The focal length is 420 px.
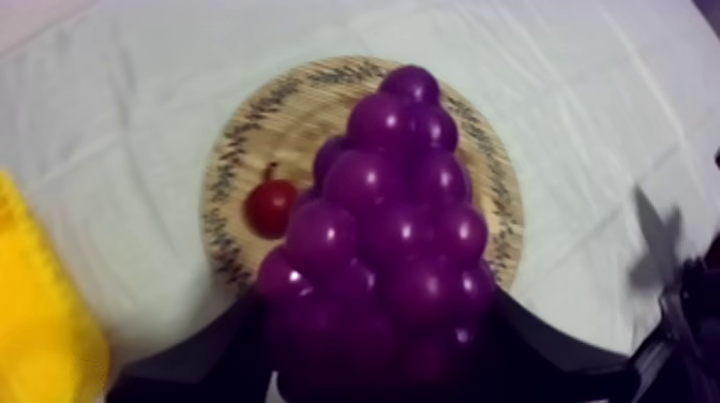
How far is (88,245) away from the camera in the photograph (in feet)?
1.133

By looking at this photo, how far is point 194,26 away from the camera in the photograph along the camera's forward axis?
43.4 cm

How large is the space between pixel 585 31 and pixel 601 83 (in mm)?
104

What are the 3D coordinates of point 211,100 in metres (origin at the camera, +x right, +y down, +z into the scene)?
(-0.158, -0.111, 0.413)

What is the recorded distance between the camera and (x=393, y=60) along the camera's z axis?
46.7 centimetres

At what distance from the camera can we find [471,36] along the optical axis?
19.83 inches

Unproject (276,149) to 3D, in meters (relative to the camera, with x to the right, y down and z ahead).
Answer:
(-0.082, -0.055, 0.406)

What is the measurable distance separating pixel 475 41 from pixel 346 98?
0.678 feet

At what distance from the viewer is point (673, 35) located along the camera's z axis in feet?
2.152

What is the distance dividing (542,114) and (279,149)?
33.4 centimetres

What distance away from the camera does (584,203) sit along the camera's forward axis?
1.526ft

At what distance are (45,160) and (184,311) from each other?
9.25 inches

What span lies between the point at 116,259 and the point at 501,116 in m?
0.456

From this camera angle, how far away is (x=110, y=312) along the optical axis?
334mm

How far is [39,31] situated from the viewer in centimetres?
39.0

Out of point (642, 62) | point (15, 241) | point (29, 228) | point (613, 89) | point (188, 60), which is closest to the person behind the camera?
point (29, 228)

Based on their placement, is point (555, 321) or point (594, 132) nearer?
point (555, 321)

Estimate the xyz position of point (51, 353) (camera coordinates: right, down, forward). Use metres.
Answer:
(-0.303, 0.146, 0.305)

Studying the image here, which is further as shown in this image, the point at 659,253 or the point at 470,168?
the point at 659,253

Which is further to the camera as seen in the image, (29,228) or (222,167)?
(222,167)

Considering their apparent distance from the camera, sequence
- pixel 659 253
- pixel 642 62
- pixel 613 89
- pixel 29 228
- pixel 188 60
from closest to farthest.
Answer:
pixel 29 228
pixel 188 60
pixel 659 253
pixel 613 89
pixel 642 62

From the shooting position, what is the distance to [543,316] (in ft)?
1.346

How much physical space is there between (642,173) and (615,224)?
0.116 metres
